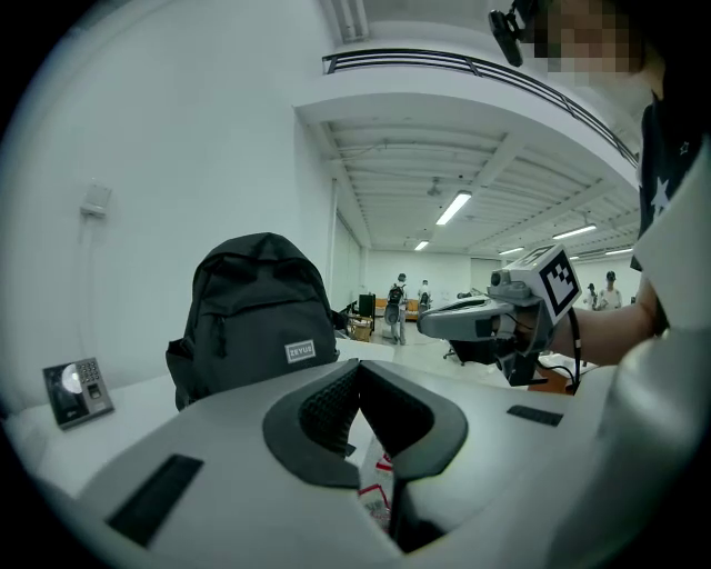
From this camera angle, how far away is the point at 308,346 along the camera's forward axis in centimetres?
27.6

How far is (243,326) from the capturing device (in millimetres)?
227

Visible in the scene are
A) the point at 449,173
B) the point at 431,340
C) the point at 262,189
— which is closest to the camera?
the point at 262,189

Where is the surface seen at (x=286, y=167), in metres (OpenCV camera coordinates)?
(-0.501, -0.825, 1.000)

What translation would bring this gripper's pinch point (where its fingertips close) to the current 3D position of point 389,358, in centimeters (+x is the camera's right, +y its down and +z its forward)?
(12.7, 25.7, 53.6)

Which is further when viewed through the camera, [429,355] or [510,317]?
[429,355]

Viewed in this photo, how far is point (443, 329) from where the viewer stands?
161mm

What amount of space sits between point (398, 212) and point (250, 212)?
10.959ft

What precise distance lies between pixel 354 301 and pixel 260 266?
4105mm

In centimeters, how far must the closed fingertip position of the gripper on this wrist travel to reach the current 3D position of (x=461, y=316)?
10.9

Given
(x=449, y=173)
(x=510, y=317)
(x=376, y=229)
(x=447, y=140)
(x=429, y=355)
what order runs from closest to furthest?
1. (x=510, y=317)
2. (x=447, y=140)
3. (x=449, y=173)
4. (x=429, y=355)
5. (x=376, y=229)

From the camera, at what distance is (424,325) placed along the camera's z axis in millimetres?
175

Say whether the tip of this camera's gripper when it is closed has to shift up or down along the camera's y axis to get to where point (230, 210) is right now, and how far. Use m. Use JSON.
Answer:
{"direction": "up", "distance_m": 0.388}

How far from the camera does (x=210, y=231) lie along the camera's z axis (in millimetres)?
543

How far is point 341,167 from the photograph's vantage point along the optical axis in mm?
1971

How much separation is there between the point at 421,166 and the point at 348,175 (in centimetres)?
107.9

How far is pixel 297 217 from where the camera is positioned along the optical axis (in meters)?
1.251

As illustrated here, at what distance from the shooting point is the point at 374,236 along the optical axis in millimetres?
4243

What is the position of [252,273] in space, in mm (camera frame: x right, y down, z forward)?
(-194, -17, 283)

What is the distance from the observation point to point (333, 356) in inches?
12.20

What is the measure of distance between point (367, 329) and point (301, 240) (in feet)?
7.448

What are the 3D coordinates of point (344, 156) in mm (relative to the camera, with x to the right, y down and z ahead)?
(-150, -1646, 1862)

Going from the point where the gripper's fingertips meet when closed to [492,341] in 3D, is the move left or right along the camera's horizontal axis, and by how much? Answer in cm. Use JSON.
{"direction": "right", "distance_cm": 16.2}

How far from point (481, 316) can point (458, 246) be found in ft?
16.981

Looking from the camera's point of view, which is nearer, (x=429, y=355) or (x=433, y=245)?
(x=429, y=355)

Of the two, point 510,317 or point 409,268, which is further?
point 409,268

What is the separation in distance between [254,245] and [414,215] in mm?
3832
